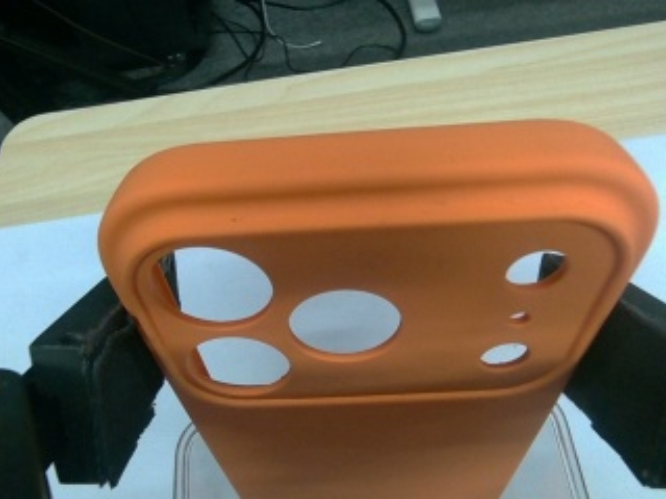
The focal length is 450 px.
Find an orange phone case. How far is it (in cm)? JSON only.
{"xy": [398, 213], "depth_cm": 5.2}
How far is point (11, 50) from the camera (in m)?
0.994
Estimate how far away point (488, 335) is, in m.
0.067
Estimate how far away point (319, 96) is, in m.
0.291
